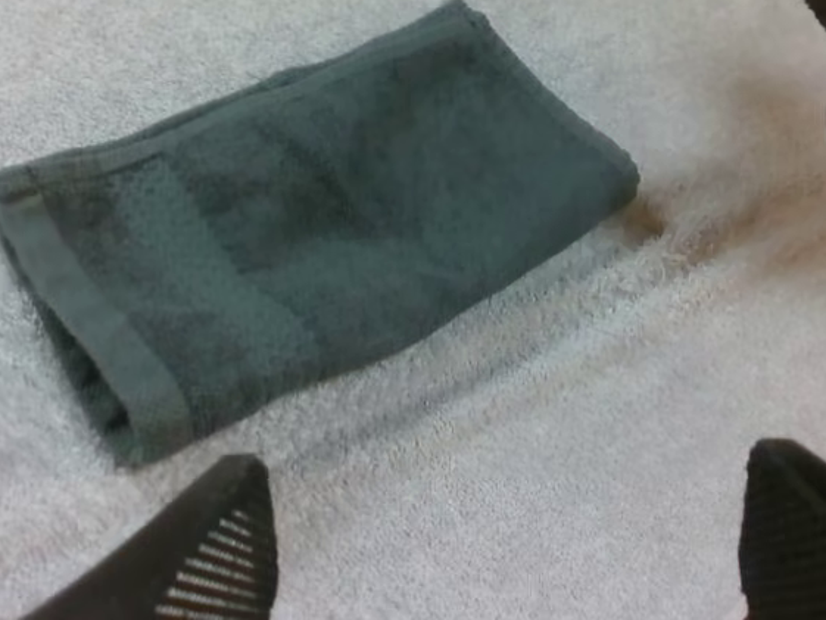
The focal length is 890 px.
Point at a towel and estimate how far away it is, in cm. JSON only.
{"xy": [224, 258], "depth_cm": 37.2}
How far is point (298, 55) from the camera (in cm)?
43.4
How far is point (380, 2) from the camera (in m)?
0.47
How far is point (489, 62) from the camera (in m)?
0.48
